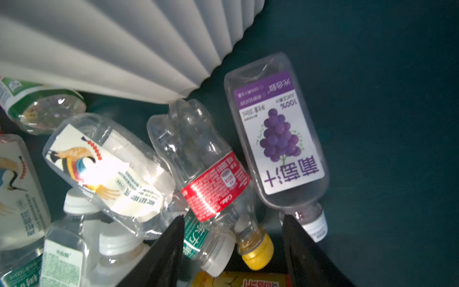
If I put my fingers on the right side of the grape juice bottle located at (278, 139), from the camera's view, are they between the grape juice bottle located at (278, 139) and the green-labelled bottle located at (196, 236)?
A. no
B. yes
A.
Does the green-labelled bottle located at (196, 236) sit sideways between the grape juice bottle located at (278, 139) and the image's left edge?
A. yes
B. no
A.
